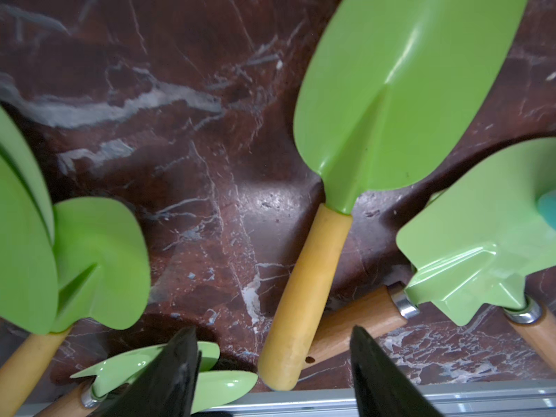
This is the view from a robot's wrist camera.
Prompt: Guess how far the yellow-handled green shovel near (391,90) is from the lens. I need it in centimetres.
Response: 9.3cm.

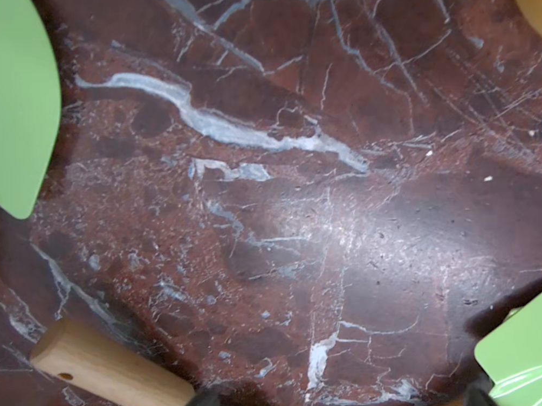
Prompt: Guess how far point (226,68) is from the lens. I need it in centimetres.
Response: 15.5cm.

